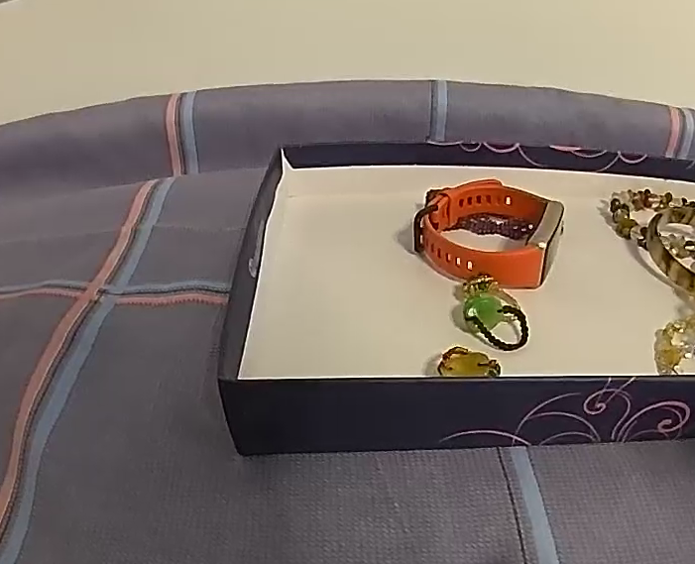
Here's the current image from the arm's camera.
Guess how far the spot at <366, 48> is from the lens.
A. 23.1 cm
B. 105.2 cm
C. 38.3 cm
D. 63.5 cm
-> C
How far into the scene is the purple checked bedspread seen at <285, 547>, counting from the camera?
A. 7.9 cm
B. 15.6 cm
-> B
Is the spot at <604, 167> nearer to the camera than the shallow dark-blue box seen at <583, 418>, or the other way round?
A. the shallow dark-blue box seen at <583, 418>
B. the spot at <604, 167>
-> A
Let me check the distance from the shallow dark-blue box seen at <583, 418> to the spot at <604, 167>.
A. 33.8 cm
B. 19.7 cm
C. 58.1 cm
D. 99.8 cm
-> B
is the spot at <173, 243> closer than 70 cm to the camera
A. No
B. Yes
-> B
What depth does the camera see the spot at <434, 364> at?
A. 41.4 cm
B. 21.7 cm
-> B
